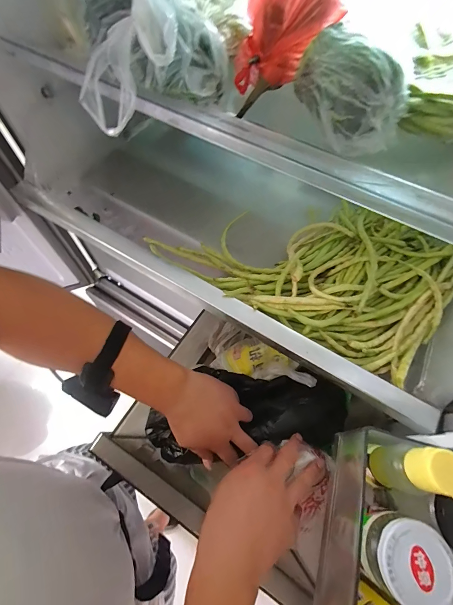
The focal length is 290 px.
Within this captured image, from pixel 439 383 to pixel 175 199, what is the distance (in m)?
0.547

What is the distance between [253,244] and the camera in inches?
22.61

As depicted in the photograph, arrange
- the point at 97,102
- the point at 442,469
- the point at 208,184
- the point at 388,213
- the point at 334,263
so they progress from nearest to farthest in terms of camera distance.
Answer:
the point at 442,469 < the point at 388,213 < the point at 97,102 < the point at 334,263 < the point at 208,184

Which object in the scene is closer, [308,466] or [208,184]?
[308,466]

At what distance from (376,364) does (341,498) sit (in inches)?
6.87

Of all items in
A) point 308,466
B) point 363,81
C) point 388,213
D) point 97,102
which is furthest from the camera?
point 308,466

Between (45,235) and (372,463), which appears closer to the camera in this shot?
(372,463)

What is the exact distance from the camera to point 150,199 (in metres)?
0.614

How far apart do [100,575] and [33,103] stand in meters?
0.676

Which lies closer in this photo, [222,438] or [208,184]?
[222,438]

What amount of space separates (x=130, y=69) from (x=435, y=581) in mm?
567

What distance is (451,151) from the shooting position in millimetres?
445

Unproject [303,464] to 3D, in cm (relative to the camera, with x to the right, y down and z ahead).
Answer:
(10.4, 21.9, 39.0)

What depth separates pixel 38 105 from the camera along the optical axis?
48.5 centimetres

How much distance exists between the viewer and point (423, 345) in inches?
16.30

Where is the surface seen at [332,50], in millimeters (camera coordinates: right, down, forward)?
(124, -293, 334)

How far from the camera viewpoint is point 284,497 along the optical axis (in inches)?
12.95

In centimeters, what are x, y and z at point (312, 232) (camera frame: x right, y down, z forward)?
(15.2, -12.5, 51.2)

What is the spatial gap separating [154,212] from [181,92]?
29.0 cm

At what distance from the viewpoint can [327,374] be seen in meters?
0.374

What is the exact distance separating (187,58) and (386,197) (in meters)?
0.277

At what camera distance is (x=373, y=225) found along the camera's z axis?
0.501 metres

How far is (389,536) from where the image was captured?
23.4 centimetres
